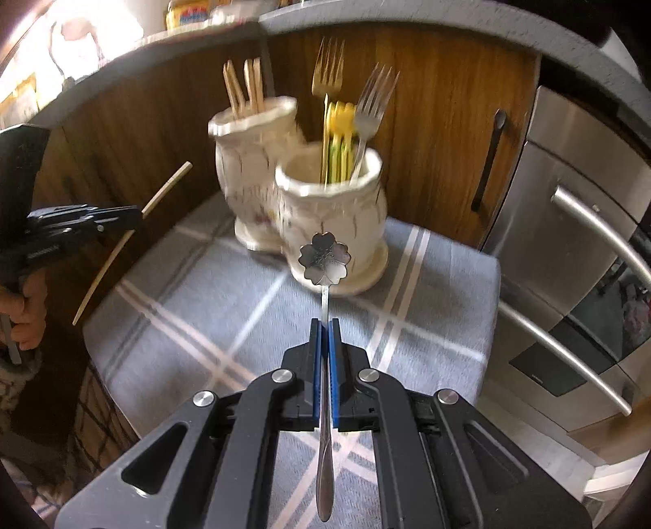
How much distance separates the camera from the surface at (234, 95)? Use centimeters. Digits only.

20.0

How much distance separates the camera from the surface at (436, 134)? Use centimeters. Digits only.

28.4

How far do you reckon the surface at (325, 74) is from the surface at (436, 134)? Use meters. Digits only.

0.186

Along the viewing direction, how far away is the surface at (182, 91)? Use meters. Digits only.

0.305

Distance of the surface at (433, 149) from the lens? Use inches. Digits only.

12.0

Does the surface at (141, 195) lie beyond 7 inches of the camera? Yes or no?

Yes.

